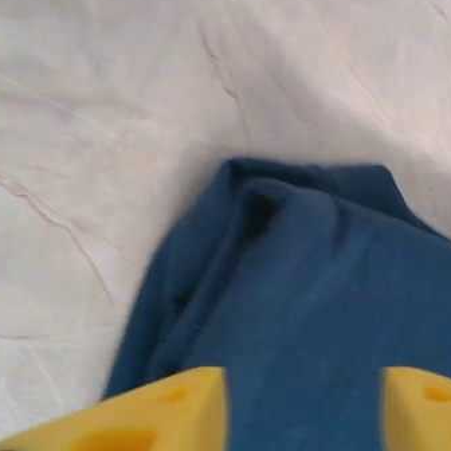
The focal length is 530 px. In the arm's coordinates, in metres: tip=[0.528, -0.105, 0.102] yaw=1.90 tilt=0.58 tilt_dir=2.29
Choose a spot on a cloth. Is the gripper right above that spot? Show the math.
Cloth: at (312, 269)
Spot straight below the gripper: (173, 266)
Gap right in the image ≈ 0.038 m
Gap up in the image ≈ -0.003 m
Image right, in the arm's axes = (cos(yaw), sin(yaw)) = (cos(1.90), sin(1.90)) = (-0.323, 0.946)
Image up, in the arm's axes = (-sin(yaw), cos(yaw)) = (-0.946, -0.323)
Move = gap right × image right + gap up × image up = 0.038 × (-0.323, 0.946) + (-0.003) × (-0.946, -0.323) = (-0.009, 0.037) m
Target = tip + move = (0.528, -0.105) + (-0.009, 0.037) = (0.519, -0.068) m
Distance to move = √((-0.009)² + 0.037²) = 0.038 m
Lined up (within 0.02 m)? 0.038 ≥ 0.02, so no
